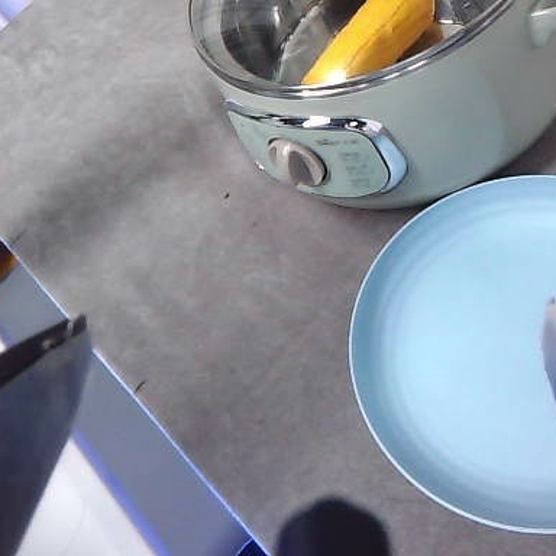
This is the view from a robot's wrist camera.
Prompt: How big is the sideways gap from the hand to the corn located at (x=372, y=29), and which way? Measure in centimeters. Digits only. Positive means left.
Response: -3

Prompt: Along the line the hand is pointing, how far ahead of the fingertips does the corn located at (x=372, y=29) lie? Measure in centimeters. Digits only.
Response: 34

